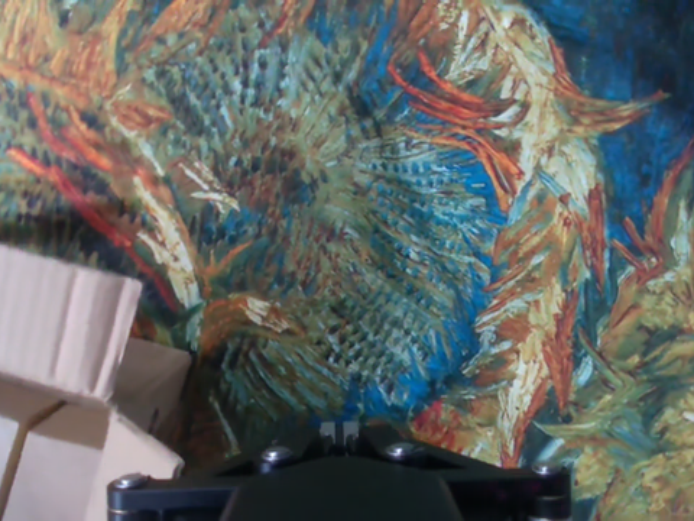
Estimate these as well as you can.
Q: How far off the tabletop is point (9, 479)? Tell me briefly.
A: Measured up from the tabletop, point (9, 479) is at 6.2 centimetres.
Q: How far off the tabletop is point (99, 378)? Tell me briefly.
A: Relative to the tabletop, the height of point (99, 378) is 14.3 centimetres.
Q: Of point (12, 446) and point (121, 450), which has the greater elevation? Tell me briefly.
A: Of point (12, 446) and point (121, 450), point (121, 450) is higher.
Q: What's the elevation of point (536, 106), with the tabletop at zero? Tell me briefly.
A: Relative to the tabletop, the height of point (536, 106) is 0.0 centimetres.
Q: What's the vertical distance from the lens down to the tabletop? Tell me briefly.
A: The lens's height over the tabletop is 41.9 centimetres.
